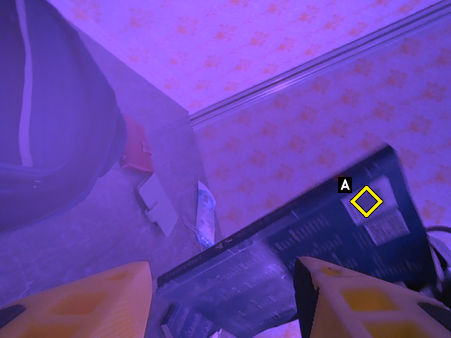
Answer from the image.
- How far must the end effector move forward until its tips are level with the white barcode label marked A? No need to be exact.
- 74 millimeters.
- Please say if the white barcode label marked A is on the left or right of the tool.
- Right.
